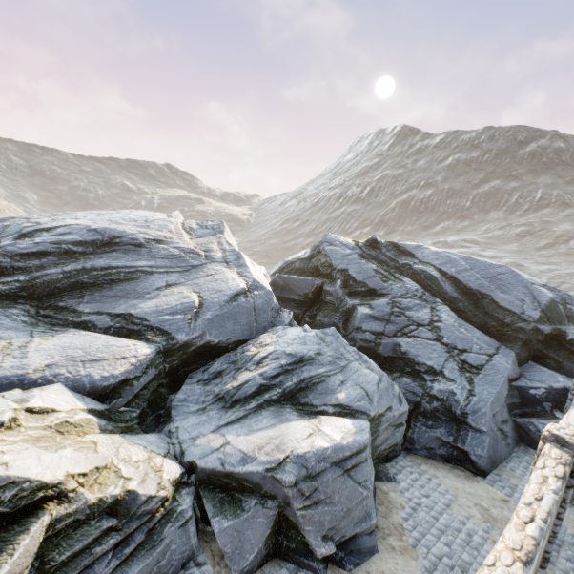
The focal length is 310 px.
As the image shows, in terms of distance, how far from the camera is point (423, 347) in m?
11.8

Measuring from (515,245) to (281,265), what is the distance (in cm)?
5102

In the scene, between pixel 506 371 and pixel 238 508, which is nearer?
pixel 238 508

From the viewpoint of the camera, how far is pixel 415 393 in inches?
424

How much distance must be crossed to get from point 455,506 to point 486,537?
3.00 ft

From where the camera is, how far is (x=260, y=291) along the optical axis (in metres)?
12.7

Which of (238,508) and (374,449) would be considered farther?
(374,449)

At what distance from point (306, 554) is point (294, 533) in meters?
0.49

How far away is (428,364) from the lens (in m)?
11.3

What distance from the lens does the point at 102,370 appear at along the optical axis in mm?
7507

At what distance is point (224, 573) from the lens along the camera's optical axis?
614 centimetres

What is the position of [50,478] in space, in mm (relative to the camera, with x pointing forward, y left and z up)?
(4654, 3624, -2931)

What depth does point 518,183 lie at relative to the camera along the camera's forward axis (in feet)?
235

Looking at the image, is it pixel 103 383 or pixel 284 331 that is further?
pixel 284 331

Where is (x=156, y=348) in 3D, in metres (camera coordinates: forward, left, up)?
(8.72, 3.71, -1.77)

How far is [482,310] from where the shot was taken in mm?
14355

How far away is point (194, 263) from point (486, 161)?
91355mm

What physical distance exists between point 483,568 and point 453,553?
4431mm

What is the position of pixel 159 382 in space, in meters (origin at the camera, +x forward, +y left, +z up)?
(9.56, 3.99, -3.02)

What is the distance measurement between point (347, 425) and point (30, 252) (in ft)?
42.2

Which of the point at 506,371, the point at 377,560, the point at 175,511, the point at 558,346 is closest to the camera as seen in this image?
the point at 175,511

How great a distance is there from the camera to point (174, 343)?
9.32 metres

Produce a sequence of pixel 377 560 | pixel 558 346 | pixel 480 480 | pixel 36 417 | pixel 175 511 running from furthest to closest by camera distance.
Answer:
pixel 558 346
pixel 480 480
pixel 377 560
pixel 175 511
pixel 36 417
